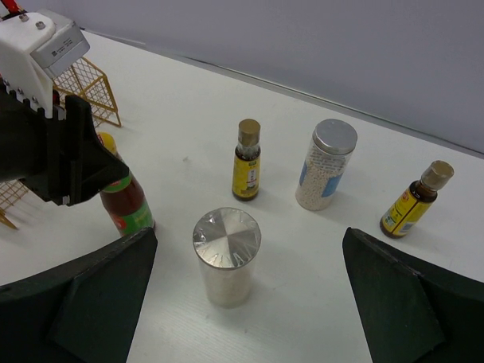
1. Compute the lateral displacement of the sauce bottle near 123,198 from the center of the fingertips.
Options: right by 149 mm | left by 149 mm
left by 149 mm
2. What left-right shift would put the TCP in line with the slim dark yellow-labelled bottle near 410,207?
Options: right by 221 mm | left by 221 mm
right by 221 mm
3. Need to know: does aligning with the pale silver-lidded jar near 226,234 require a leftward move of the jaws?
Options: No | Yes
Yes
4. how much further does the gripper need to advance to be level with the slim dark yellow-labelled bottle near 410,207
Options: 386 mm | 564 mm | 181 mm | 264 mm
181 mm
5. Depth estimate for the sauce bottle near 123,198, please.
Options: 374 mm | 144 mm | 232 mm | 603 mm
374 mm
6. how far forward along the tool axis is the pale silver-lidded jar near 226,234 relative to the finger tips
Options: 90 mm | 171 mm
90 mm
